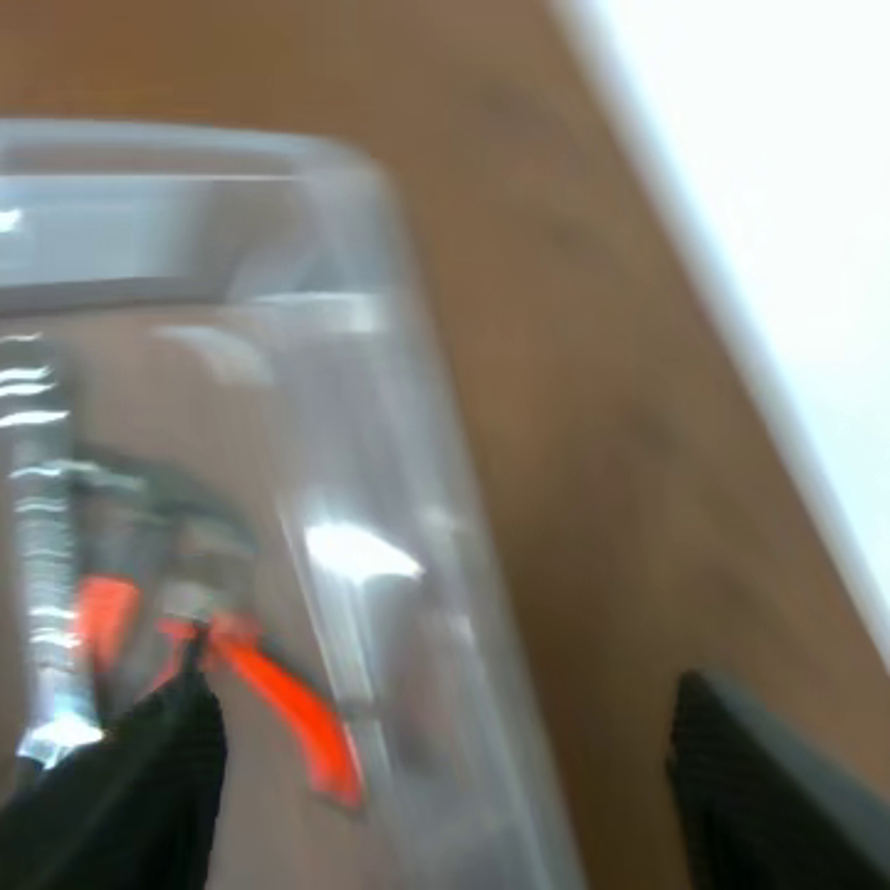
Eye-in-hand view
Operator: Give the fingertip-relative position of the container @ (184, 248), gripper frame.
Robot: Left by 9.2cm, up by 1.6cm and forward by 21.2cm
